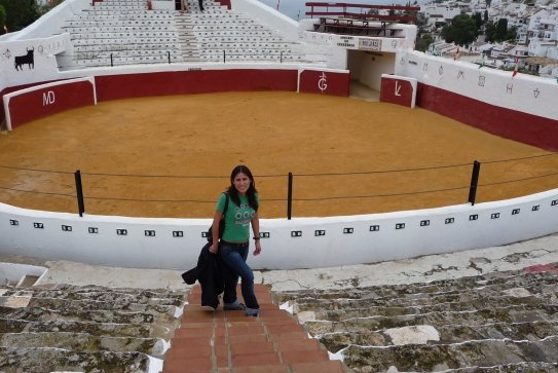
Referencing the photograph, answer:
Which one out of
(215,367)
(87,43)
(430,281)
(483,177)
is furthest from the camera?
(87,43)

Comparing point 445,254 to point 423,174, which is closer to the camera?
point 445,254

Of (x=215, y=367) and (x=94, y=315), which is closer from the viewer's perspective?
(x=215, y=367)

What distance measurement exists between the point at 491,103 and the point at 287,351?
1183cm

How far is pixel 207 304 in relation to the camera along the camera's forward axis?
4.59 m

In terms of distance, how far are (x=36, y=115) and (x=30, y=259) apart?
8665mm

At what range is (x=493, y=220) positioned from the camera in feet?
23.0

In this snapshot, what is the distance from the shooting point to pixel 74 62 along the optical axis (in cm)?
1726

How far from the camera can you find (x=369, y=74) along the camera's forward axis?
1965cm

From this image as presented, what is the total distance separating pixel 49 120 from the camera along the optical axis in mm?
13705

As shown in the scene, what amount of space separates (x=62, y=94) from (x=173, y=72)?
156 inches

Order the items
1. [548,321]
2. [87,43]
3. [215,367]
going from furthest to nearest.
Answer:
[87,43]
[548,321]
[215,367]

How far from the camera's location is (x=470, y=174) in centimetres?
968

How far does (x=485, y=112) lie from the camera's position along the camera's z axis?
1353 cm

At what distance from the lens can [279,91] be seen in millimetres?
17993

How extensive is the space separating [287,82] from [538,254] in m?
12.5

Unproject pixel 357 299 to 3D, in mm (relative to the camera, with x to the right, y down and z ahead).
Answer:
(823, 1192, 5211)

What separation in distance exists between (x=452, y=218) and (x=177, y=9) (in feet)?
68.2

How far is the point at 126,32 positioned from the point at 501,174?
52.6 feet

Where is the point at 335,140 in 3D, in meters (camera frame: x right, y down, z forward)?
(1.40, -1.14, 12.15)

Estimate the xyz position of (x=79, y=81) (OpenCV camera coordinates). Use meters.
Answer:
(-6.25, -3.28, 15.19)

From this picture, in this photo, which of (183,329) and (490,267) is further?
(490,267)

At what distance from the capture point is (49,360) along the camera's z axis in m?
3.04
